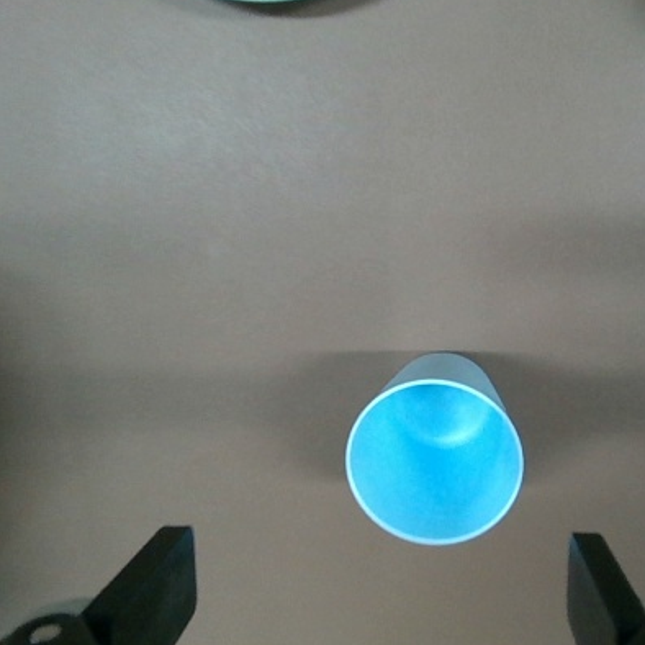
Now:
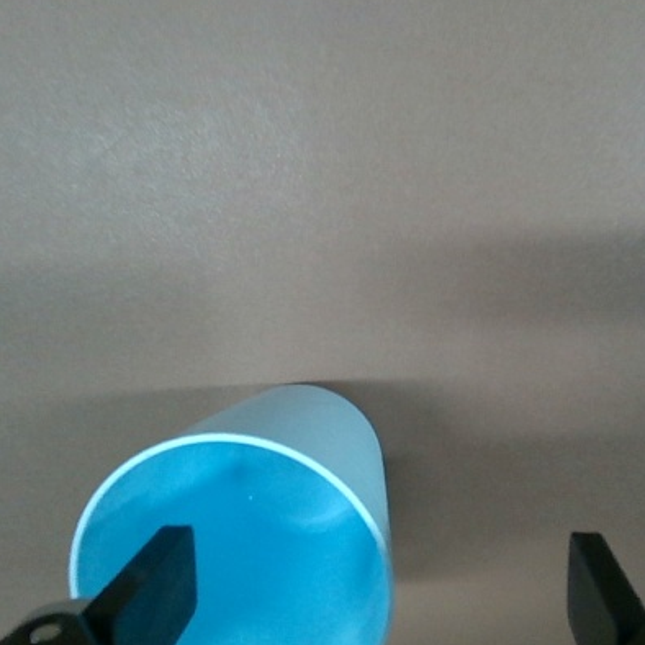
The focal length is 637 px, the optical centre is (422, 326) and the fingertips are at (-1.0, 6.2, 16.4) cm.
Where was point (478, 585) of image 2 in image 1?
[565, 478]
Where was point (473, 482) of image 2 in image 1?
[563, 411]
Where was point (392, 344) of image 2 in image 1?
[506, 317]
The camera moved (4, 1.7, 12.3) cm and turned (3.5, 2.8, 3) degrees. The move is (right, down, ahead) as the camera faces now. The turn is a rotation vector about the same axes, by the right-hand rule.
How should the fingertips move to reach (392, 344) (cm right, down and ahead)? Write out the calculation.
Match in image 1: (506, 317)
Lens distortion: small
With the camera's turn undone = (506, 317) rotated by (-3.5, -2.8, -3) degrees = (475, 352)
Shift in x = 475 - 392 = 83 px
Pixels from centre = 475 - 422 = 53 px
Depth = (focal length · move right - pixels from centre · move ahead) / shift = (637 · 4 - 53 · 12.3) / 83 = (2548 - 651.9) / 83 = 1896.1 / 83 = 22.8 cm
Right of the camera = (x - centre x) · depth / focal length = (392 - 422) · 22.8 / 637 = -1.1 cm
Down from the camera = (y - centre y) · depth / focal length = (344 - 326) · 22.8 / 637 = 0.6 cm
Offset = (right, down, depth) - fingertips = (-1.1, 0.6, 22.8) - (-1.0, 6.2, 16.4) = (-0.1, -5.6, 6.4) cm
Would closing now pinch that exact spot? no
